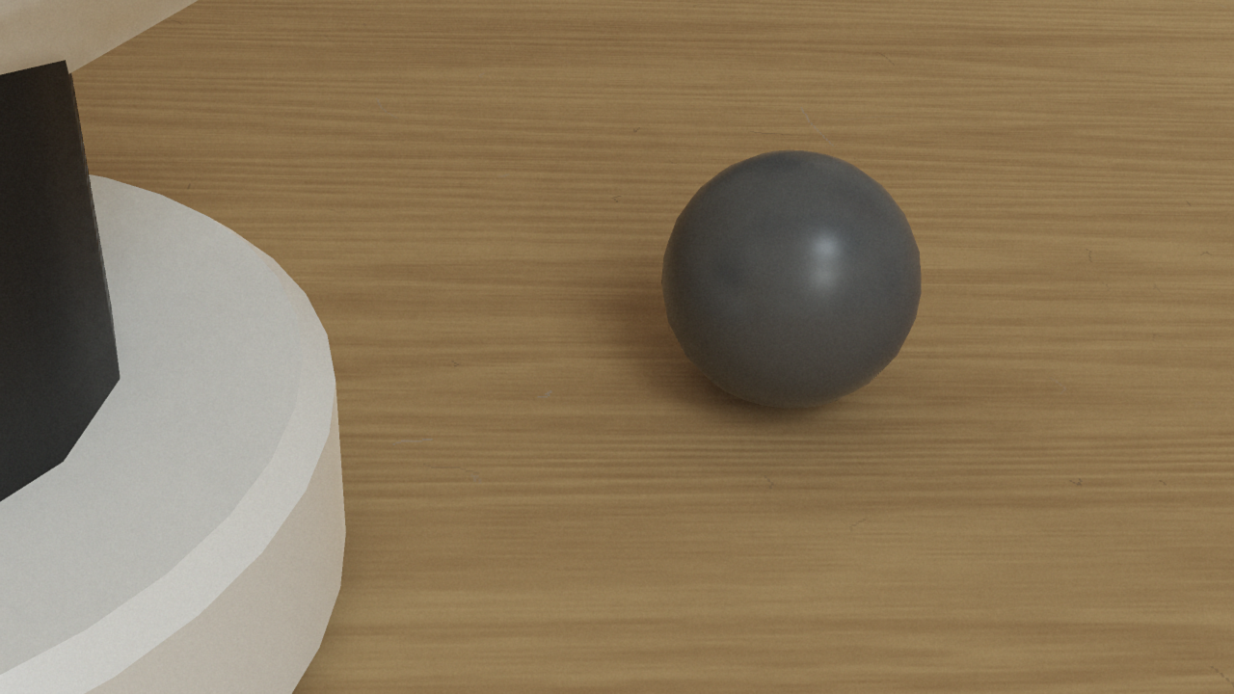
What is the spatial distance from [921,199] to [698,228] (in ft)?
0.330

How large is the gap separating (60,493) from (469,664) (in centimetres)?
5.9

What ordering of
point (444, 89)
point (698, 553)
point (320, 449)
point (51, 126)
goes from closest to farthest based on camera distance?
point (51, 126) < point (320, 449) < point (698, 553) < point (444, 89)

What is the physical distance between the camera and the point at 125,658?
0.490 ft

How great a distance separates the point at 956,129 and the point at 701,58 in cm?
6.9

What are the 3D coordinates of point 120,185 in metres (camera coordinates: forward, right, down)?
(0.225, -0.078, -0.025)

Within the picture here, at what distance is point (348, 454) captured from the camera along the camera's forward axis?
0.228 metres

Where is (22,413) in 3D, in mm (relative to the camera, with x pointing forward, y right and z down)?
(161, -67, 8)

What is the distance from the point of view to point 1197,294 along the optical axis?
0.284m

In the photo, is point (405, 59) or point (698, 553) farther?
point (405, 59)

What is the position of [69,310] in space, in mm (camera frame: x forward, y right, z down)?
(167, -64, -4)

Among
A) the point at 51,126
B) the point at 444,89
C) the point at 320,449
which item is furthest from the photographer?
the point at 444,89

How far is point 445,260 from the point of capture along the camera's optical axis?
0.915 feet

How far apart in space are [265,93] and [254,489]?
189 mm

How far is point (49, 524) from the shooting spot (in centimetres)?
16.0

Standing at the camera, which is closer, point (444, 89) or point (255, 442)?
point (255, 442)

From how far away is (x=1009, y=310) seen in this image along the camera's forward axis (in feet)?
0.903

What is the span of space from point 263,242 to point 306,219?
0.46 inches

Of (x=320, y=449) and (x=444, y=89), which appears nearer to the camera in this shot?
(x=320, y=449)

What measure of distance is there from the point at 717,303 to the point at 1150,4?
259 mm

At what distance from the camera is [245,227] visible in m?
0.285

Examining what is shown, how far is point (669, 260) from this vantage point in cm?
23.3

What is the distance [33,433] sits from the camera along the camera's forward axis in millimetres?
164
